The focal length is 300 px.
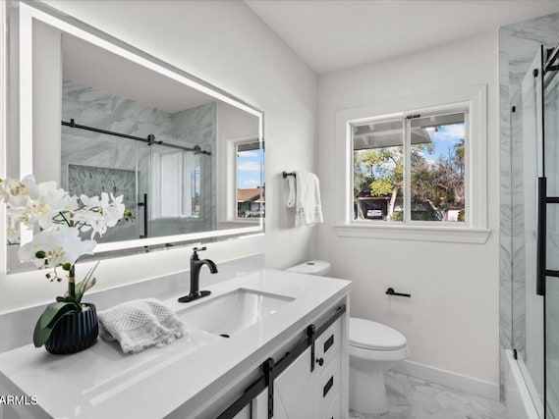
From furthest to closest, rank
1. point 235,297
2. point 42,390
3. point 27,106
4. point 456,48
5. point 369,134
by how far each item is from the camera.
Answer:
point 369,134 > point 456,48 > point 235,297 > point 27,106 > point 42,390

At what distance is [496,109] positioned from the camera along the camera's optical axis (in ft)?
6.43

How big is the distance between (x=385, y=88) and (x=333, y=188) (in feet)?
2.92

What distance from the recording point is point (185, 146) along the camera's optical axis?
4.39 feet

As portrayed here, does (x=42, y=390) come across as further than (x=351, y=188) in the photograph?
No

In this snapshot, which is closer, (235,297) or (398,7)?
(235,297)

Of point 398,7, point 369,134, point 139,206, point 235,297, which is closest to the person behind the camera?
point 139,206

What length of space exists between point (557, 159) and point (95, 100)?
1907 millimetres

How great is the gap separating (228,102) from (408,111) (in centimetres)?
145

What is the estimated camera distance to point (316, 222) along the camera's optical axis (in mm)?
2295

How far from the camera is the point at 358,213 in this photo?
2.59 meters

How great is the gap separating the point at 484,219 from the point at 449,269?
42cm

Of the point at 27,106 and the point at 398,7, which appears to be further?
the point at 398,7

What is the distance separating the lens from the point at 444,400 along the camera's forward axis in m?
1.94

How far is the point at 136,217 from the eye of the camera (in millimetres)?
1128

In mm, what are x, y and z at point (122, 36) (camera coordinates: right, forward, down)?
(-577, 1098, -635)

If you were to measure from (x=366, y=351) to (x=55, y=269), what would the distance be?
159cm

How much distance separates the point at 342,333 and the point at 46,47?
1578 millimetres

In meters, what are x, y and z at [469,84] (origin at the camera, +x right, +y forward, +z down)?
(1.31, 2.05, -0.86)

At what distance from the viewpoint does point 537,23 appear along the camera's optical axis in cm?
186

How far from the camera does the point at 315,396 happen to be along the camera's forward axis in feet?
3.91

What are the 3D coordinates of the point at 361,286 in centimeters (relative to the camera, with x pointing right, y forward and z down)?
(67, 243, 63)

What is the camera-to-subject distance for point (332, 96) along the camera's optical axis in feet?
8.48
